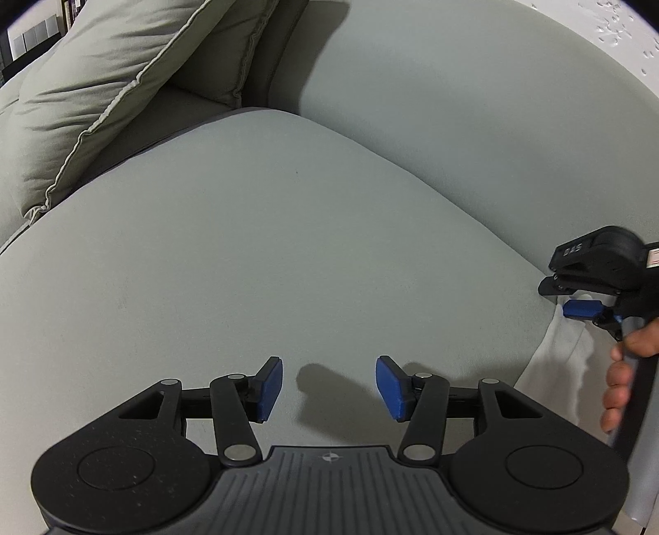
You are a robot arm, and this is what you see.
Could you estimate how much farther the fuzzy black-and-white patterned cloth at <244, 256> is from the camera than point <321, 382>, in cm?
Fuzzy black-and-white patterned cloth not found.

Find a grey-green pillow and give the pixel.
<103, 91>

